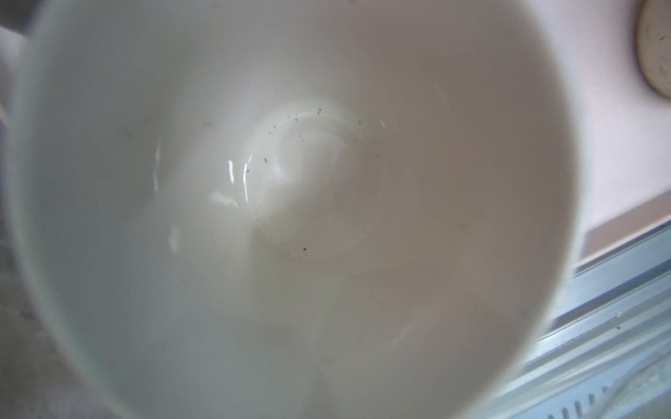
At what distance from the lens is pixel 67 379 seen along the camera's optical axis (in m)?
0.129

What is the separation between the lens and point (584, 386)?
0.160 meters

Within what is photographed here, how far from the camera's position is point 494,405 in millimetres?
155

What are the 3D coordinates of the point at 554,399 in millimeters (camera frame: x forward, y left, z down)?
(159, -154, 123)

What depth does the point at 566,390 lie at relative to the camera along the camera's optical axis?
0.159 m

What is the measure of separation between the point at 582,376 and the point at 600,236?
0.093 m

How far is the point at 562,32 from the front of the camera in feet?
0.398

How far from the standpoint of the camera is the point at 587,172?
133 millimetres

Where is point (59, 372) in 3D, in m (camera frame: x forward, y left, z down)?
(0.128, 0.146, 0.085)

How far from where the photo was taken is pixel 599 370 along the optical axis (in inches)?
6.26

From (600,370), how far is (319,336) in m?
0.201

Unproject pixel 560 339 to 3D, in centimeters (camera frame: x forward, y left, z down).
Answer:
(15.3, -15.2, 8.2)

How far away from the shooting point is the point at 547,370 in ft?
0.511

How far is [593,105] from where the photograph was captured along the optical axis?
129mm
